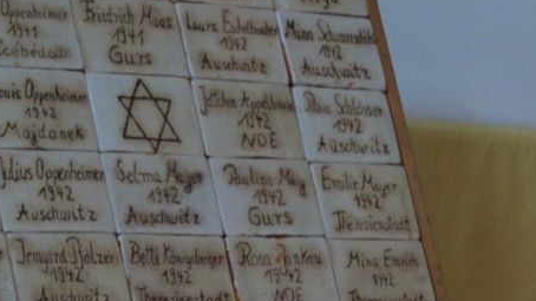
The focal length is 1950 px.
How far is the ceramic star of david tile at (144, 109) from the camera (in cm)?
264.1
